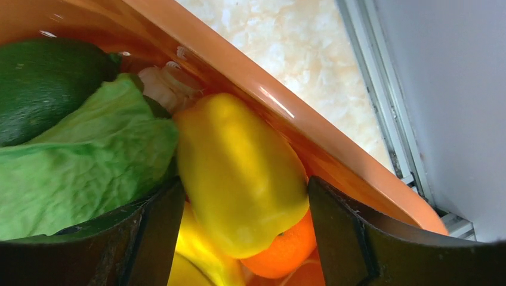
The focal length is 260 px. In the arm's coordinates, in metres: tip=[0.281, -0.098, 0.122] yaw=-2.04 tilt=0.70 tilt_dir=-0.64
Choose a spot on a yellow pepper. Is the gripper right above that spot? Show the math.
Yellow pepper: pixel (238, 173)
Going straight down, the gripper lands at: (246, 180)
Gap right in the picture ≈ -0.006 m
Gap up in the picture ≈ 0.010 m
Picture right, in the arm's axes = (cos(yaw), sin(yaw)) = (cos(-2.04), sin(-2.04)) = (-0.452, -0.892)
Picture up, in the arm's axes = (-sin(yaw), cos(yaw)) = (0.892, -0.452)
Move = gap right × picture right + gap up × picture up = -0.006 × (-0.452, -0.892) + 0.010 × (0.892, -0.452) = (0.012, 0.001) m
New position = tip + move = (0.281, -0.098) + (0.012, 0.001) = (0.293, -0.097) m
Length of the move = √(0.012² + 0.001²) = 0.012 m
Lined up (within 0.02 m)? 0.012 < 0.02, so yes
